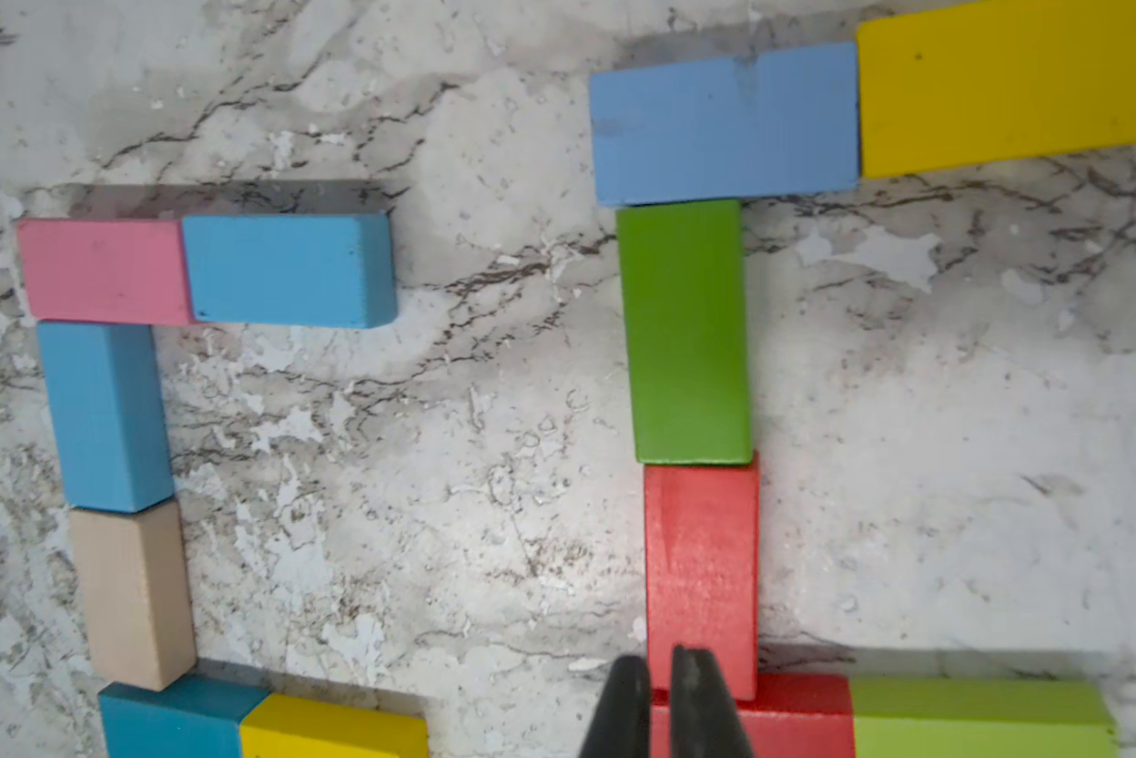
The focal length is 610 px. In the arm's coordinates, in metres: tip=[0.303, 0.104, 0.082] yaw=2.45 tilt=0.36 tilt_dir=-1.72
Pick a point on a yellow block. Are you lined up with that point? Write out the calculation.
Yellow block: at (1039, 72)
Where the gripper would land: (696, 518)
Error right in the picture ≈ 0.069 m
Error up in the picture ≈ 0.097 m
Picture right, in the arm's axes = (cos(yaw), sin(yaw)) = (cos(2.45), sin(2.45)) = (-0.770, 0.638)
Picture up, in the arm's axes = (-sin(yaw), cos(yaw)) = (-0.638, -0.770)
Move = error right × picture right + error up × picture up = 0.069 × (-0.770, 0.638) + 0.097 × (-0.638, -0.770) = (-0.115, -0.031) m
Target = tip + move = (0.303, 0.104) + (-0.115, -0.031) = (0.188, 0.073) m
Distance to move = √((-0.115)² + (-0.031)²) = 0.119 m
Lined up (within 0.02 m)? 0.119 ≥ 0.02, so no
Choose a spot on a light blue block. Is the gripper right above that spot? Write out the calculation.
Light blue block: at (711, 129)
Where the gripper would land: (696, 518)
Error right in the picture ≈ 0.002 m
Error up in the picture ≈ 0.089 m
Picture right, in the arm's axes = (cos(yaw), sin(yaw)) = (cos(2.45), sin(2.45)) = (-0.770, 0.638)
Picture up, in the arm's axes = (-sin(yaw), cos(yaw)) = (-0.638, -0.770)
Move = error right × picture right + error up × picture up = 0.002 × (-0.770, 0.638) + 0.089 × (-0.638, -0.770) = (-0.058, -0.067) m
Target = tip + move = (0.303, 0.104) + (-0.058, -0.067) = (0.245, 0.037) m
Distance to move = √((-0.058)² + (-0.067)²) = 0.089 m
Lined up (within 0.02 m)? 0.089 ≥ 0.02, so no
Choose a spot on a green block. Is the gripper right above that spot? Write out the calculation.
Green block: at (972, 752)
Where the gripper would land: (696, 518)
Error right in the picture ≈ 0.070 m
Error up in the picture ≈ -0.052 m
Picture right, in the arm's axes = (cos(yaw), sin(yaw)) = (cos(2.45), sin(2.45)) = (-0.770, 0.638)
Picture up, in the arm's axes = (-sin(yaw), cos(yaw)) = (-0.638, -0.770)
Move = error right × picture right + error up × picture up = 0.070 × (-0.770, 0.638) + (-0.052) × (-0.638, -0.770) = (-0.021, 0.085) m
Target = tip + move = (0.303, 0.104) + (-0.021, 0.085) = (0.282, 0.189) m
Distance to move = √((-0.021)² + 0.085²) = 0.088 m
Lined up (within 0.02 m)? 0.088 ≥ 0.02, so no
